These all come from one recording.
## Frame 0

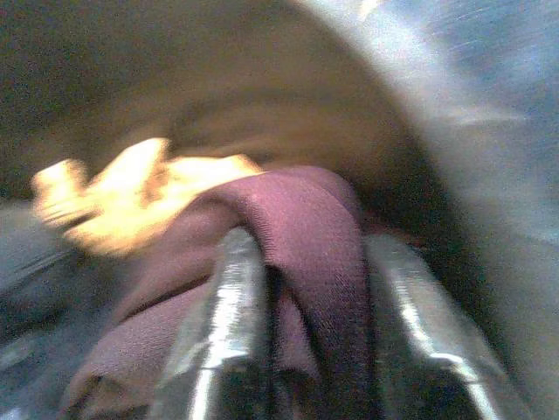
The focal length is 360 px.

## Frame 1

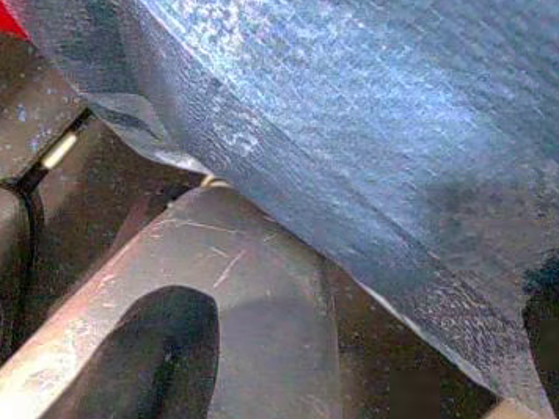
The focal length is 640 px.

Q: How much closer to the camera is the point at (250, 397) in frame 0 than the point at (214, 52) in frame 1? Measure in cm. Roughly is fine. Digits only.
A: 6
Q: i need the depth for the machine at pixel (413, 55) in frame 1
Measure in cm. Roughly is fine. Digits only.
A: 8
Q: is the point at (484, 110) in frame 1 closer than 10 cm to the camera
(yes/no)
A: yes
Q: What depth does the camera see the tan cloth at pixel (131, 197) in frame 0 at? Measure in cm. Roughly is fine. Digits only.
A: 22
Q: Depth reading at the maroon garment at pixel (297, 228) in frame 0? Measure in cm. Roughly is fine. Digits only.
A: 8
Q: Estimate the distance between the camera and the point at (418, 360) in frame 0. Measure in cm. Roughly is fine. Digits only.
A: 6
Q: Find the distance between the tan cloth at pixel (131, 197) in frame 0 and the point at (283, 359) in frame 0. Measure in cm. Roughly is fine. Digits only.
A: 18
